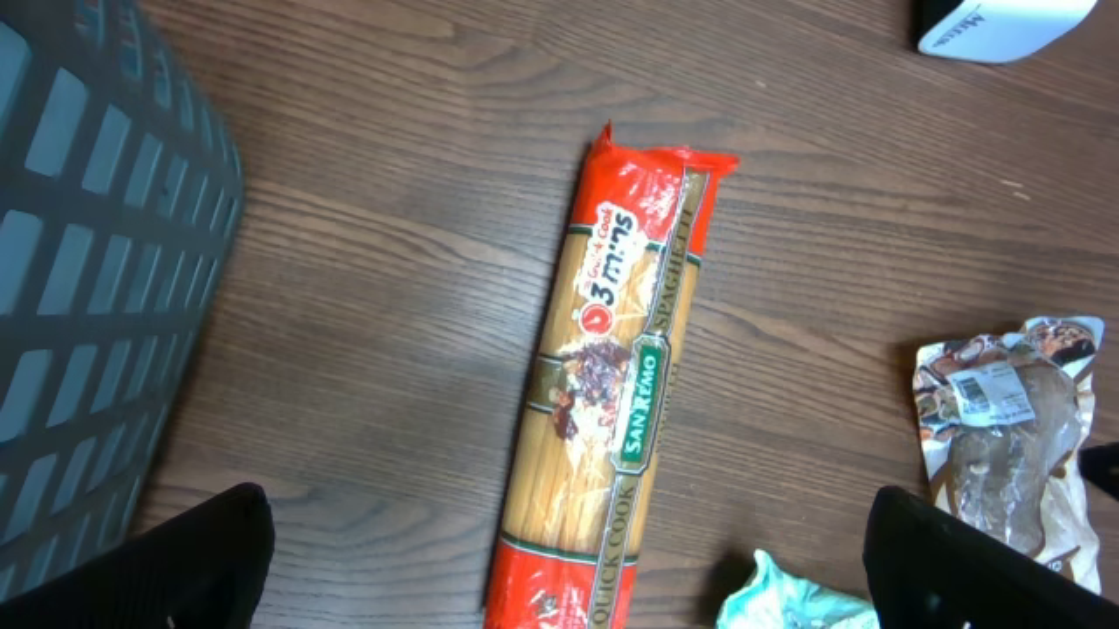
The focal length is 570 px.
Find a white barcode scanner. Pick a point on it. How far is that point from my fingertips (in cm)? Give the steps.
Where the fingertips would meet: pixel (556, 517), depth: about 9.5 cm
White barcode scanner: pixel (988, 32), depth: about 37.0 cm
Forward = object depth - fingertip depth = 37.0 - 9.5 = 27.5 cm
Right of the fingertips: about 28.2 cm
Down from the fingertips: about -22.1 cm
Distance = sqrt(forward^2 + right^2 + down^2) = sqrt(27.5^2 + 28.2^2 + (-22.1)^2) = 45.2 cm
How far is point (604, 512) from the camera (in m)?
0.320
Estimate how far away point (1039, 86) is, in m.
0.414
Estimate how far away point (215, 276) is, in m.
0.302
